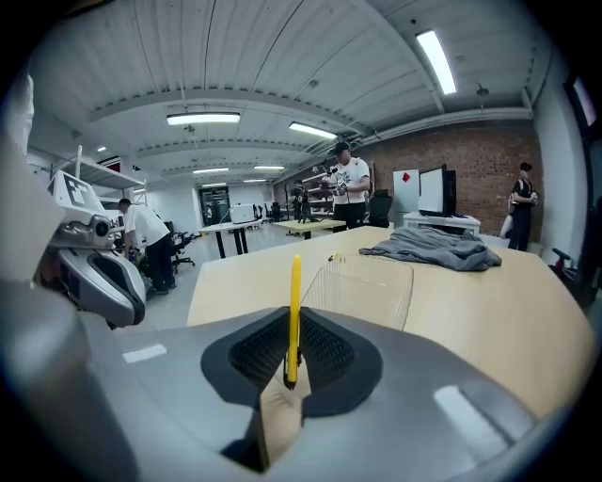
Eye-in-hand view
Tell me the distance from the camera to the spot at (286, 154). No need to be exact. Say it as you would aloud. Four hundred sixty-nine centimetres
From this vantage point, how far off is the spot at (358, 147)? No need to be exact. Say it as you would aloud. Three hundred sixty-seven centimetres
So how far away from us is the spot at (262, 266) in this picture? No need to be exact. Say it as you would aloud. Forty-six centimetres
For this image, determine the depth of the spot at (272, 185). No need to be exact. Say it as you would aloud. Five hundred fifty centimetres
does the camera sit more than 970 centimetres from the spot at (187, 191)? No
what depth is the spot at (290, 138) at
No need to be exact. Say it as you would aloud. Three hundred seventy-five centimetres
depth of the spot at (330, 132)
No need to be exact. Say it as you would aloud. Two hundred eighty-four centimetres
